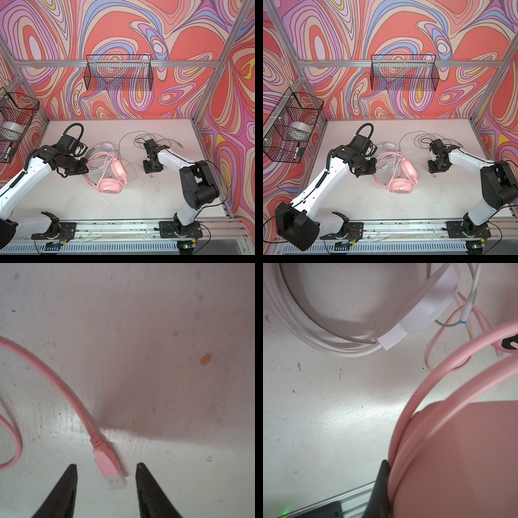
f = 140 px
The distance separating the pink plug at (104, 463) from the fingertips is 28 mm.
